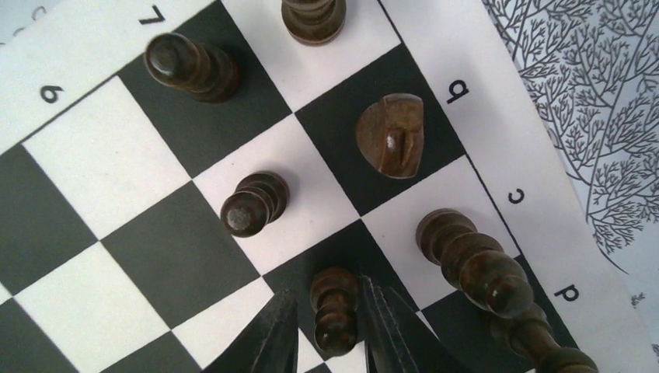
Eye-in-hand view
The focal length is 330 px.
Input: How far away from the viewer does point 287,36 sit?
Output: 9.3 centimeters
Input: Estimate the true distance between the board @ 101,155 and point 353,225.
Output: 7.9 centimeters
Input: What's the distance from my viewpoint to the knight?
Output: 6.2 centimeters
Input: Give a pixel on a standing dark pawn, and its distance along the optical axis in centimeters.
Output: 336,310, 8.6 centimeters
Input: Depth comparison between point 577,263 and point 524,293: which is farther?
Output: point 577,263
